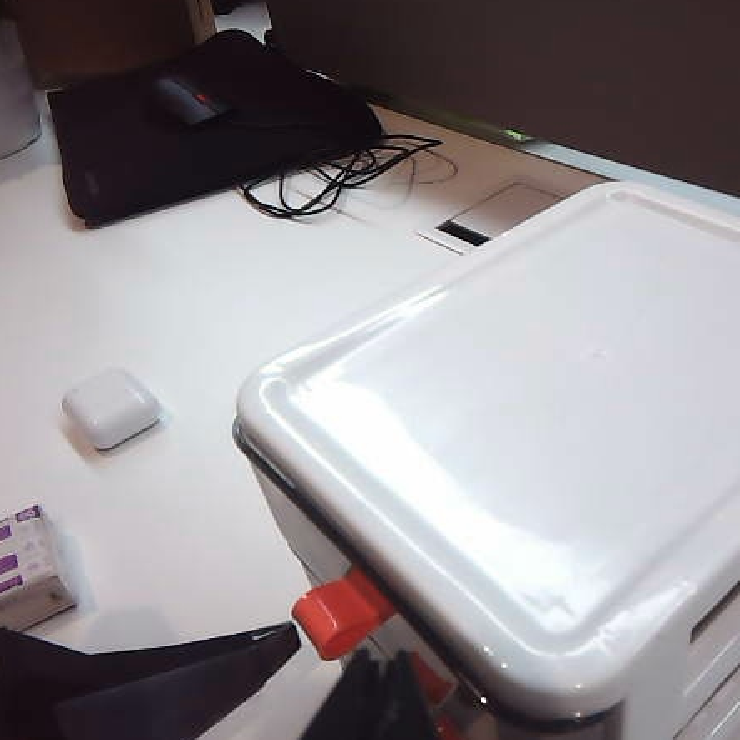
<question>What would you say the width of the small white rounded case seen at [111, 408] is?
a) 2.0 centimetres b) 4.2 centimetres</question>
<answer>b)</answer>
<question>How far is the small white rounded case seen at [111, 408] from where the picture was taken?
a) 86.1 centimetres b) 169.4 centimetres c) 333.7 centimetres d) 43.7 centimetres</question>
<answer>d)</answer>
